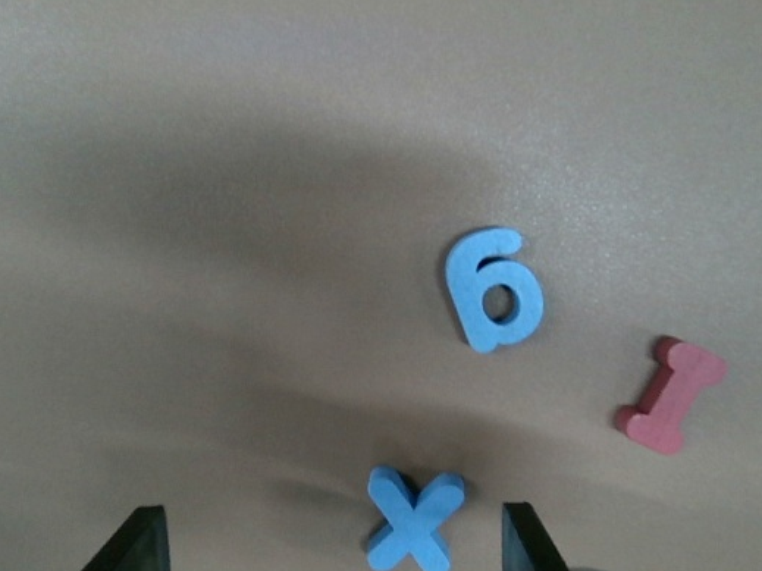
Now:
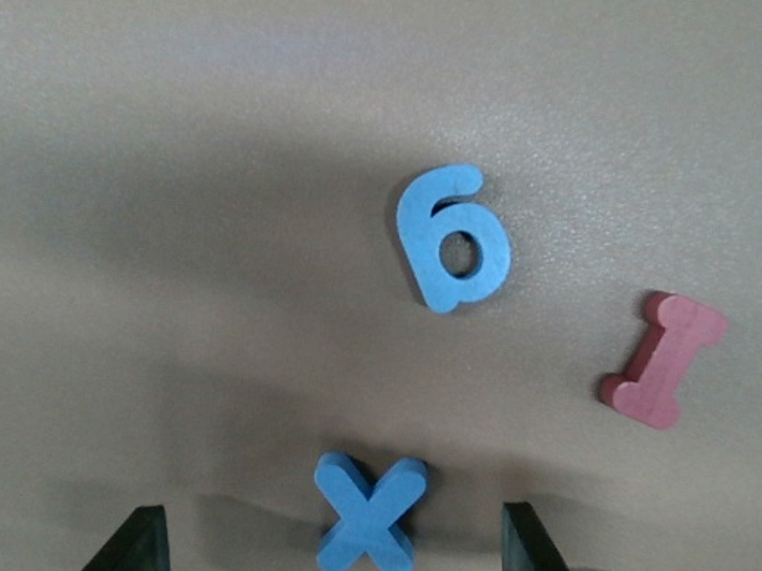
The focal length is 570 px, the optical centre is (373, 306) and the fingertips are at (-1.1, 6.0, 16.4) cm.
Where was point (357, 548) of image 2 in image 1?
[402, 549]
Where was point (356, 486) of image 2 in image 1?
[402, 496]
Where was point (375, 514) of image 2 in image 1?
[419, 521]
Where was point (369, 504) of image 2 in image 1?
[414, 512]
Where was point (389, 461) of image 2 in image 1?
[431, 474]
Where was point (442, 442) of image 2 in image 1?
[477, 460]
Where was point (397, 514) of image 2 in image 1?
[438, 522]
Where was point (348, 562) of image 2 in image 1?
[394, 561]
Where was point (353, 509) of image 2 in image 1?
[400, 516]
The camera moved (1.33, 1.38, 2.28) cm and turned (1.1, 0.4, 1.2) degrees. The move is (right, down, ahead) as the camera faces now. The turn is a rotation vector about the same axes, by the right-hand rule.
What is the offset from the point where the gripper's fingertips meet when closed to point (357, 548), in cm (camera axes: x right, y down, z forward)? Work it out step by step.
Same point in image 1: (402, 549)
Lens distortion: small
Corrected for the turn = (402, 549) rotated by (-1.1, -0.4, -1.2) degrees = (403, 561)
Parallax in x = 403 − 357 = 46 px
Pixels from centre = 403 − 373 = 30 px
Depth = (focal length × move right − pixels from centre × move ahead) / parallax = (570 × 1.33 − 30 × 2.28) / 46 = (758.1 − 68.4) / 46 = 689.7 / 46 = 15.0 cm
Right of the camera = (x − centre x) × depth / focal length = (357 − 373) × 15.0 / 570 = -0.4 cm
Down from the camera = (y − centre y) × depth / focal length = (548 − 306) × 15.0 / 570 = 6.4 cm
Offset = (right, down, depth) − fingertips = (-0.4, 6.4, 15.0) − (-1.1, 6.0, 16.4) = (0.7, 0.4, -1.4) cm
Between the fingers? yes
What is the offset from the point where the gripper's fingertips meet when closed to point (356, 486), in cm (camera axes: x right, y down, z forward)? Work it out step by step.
Same point in image 1: (402, 496)
Lens distortion: small
Corrected for the turn = (402, 496) rotated by (-1.1, -0.4, -1.2) degrees = (402, 508)
Parallax in x = 402 − 356 = 46 px
Pixels from centre = 402 − 373 = 29 px
Depth = (focal length × move right − pixels from centre × move ahead) / parallax = (570 × 1.33 − 29 × 2.28) / 46 = (758.1 − 66.12) / 46 = 691.98 / 46 = 15.0 cm
Right of the camera = (x − centre x) × depth / focal length = (356 − 373) × 15.0 / 570 = -0.4 cm
Down from the camera = (y − centre y) × depth / focal length = (486 − 306) × 15.0 / 570 = 4.7 cm
Offset = (right, down, depth) − fingertips = (-0.4, 4.7, 15.0) − (-1.1, 6.0, 16.4) = (0.7, -1.3, -1.4) cm
Between the fingers? maybe
